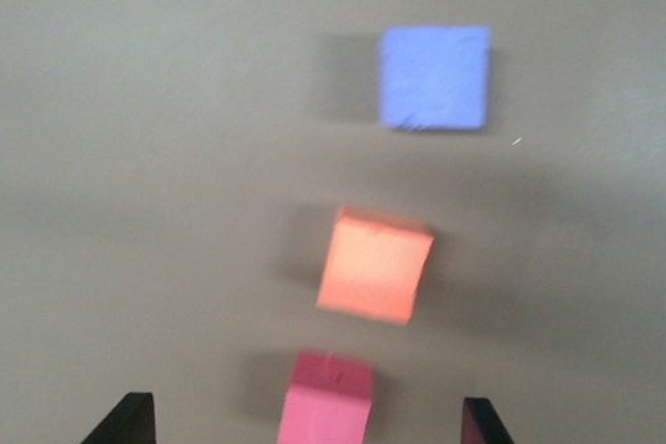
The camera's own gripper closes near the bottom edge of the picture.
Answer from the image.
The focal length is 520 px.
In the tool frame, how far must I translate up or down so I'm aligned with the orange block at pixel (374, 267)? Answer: 2.1 cm up
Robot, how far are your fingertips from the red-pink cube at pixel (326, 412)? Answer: about 21.6 cm
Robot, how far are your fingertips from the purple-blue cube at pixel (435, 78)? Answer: about 22.6 cm
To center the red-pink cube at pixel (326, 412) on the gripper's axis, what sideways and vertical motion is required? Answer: 0.1 cm left / 8.6 cm down
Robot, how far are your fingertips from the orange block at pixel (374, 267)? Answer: about 18.8 cm
